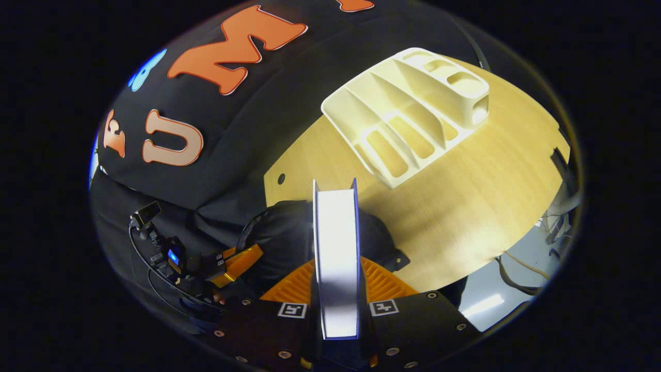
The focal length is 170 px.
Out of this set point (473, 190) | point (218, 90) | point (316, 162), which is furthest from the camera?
point (316, 162)

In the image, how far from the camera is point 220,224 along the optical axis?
0.812 metres

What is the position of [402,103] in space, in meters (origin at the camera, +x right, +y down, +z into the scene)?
(0.182, -0.253, 0.340)

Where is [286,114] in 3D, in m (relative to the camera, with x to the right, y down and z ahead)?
(-0.174, -0.332, 0.565)

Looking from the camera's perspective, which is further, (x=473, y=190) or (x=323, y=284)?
(x=473, y=190)

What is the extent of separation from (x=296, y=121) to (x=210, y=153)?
1.306 ft

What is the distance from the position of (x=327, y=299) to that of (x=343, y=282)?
23 millimetres

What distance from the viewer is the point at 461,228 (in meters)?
0.256

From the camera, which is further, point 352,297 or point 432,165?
point 432,165

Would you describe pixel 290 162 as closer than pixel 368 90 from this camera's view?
No

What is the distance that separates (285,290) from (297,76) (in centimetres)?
60.7

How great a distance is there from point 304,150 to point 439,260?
2.081 feet

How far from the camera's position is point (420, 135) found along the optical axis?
364 millimetres

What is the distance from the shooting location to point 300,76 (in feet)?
1.386

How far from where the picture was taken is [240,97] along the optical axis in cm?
40.0

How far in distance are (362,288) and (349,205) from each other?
7.2cm

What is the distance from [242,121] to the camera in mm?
493

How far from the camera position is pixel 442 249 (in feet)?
0.887

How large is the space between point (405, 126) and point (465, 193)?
257 mm

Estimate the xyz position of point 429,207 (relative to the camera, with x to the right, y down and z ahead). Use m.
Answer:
(0.215, 0.042, 0.317)

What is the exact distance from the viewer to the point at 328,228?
126 millimetres

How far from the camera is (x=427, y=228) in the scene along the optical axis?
1.008 ft

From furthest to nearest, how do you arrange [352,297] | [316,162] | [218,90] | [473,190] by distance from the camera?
1. [316,162]
2. [218,90]
3. [473,190]
4. [352,297]
